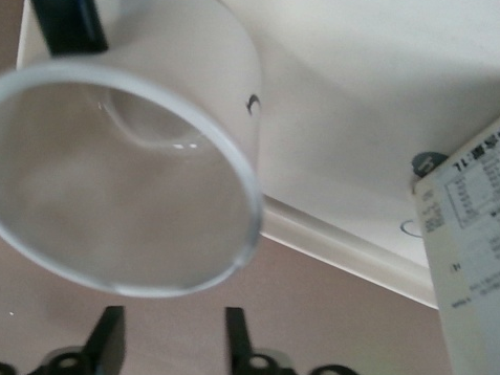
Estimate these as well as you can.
Query: The milk at [488, 249], relative to the gripper: left side or right side?
Result: Right.
Query: My fingers vs the tray at [384, 60]: how far apart, left to right? Measure in centimeters.
Result: Right: 8.7 cm.
Query: Please estimate how far the tray at [384, 60] lies ahead of the gripper tips along its pointing axis. Measure in centimeters.
Result: 1.2 cm.
Query: Tell me whether the hand should shift up or down, as the wrist camera sees it, to point at the tray at [384, 60].
Result: Up.
Query: Looking at the image, how far left or right of the fingertips is the white cup at [186, 50]? Measure in centimeters.
Result: Right: 0.7 cm.
